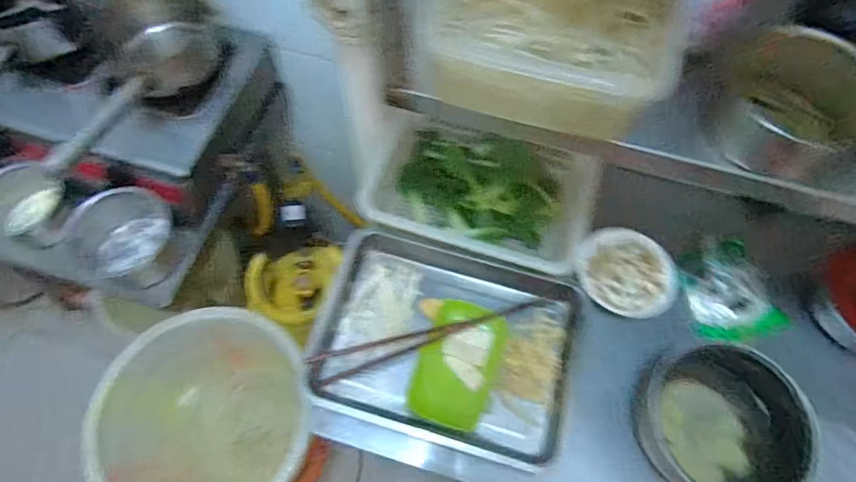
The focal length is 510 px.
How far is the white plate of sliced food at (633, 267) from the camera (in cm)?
81.9
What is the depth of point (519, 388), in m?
0.758
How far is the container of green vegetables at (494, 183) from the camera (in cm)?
86.3
